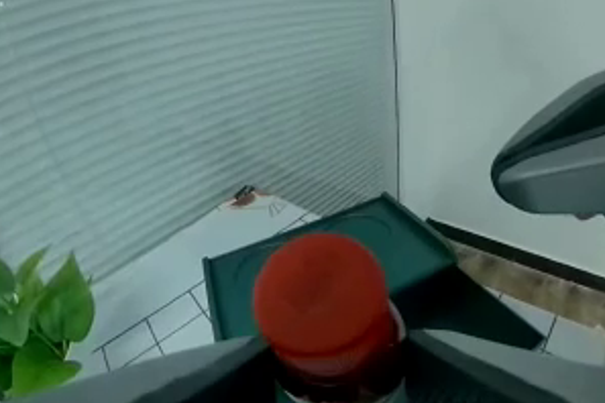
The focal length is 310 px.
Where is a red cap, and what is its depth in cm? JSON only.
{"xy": [324, 318], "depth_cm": 6.1}
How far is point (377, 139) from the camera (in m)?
0.999
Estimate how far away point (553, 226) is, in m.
1.002
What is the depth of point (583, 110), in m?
0.131
